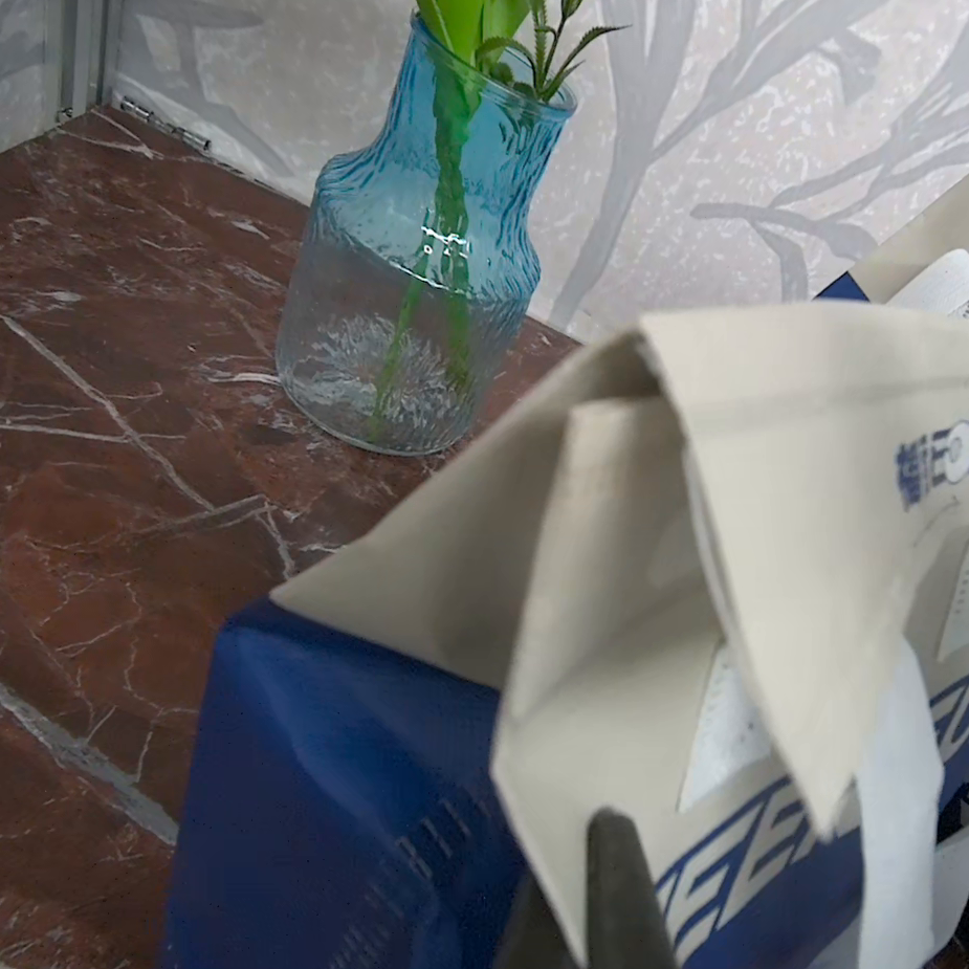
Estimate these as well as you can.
- How wide do my fingers need to spread to hold the vase @ column 415, row 276?
- Approx. 116 mm.
- Before I go further, how long is the vase @ column 415, row 276?
- Approx. 189 mm.
